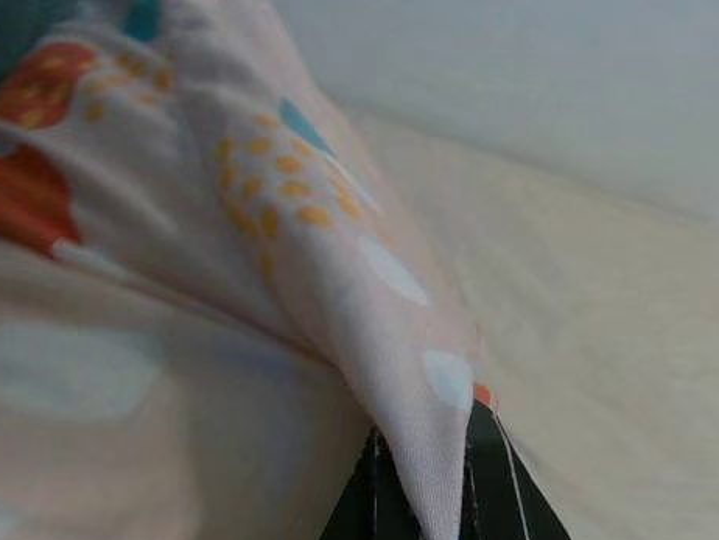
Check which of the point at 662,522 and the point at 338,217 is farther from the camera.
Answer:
point at 662,522
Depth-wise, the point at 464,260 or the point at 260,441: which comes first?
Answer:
point at 260,441
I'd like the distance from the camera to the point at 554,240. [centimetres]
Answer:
81.8
